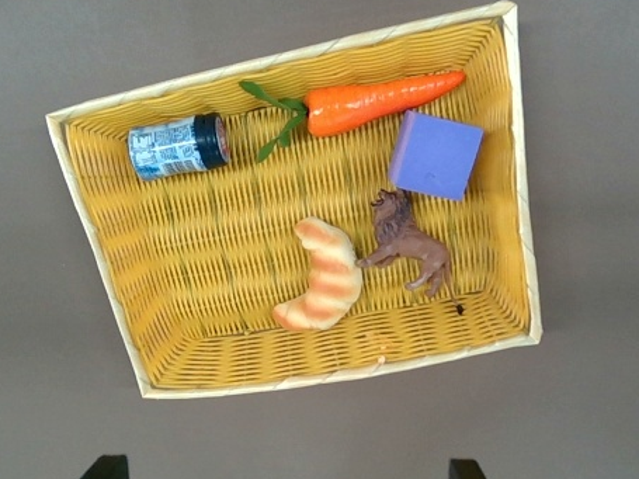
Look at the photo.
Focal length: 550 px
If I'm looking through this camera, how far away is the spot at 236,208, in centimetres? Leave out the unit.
53.5

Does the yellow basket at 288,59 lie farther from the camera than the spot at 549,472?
No

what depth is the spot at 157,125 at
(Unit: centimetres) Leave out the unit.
48.4

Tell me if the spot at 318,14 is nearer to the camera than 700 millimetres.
Yes

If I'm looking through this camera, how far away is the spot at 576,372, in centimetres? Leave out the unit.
55.8

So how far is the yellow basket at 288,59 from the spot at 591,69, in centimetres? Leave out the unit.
27.1

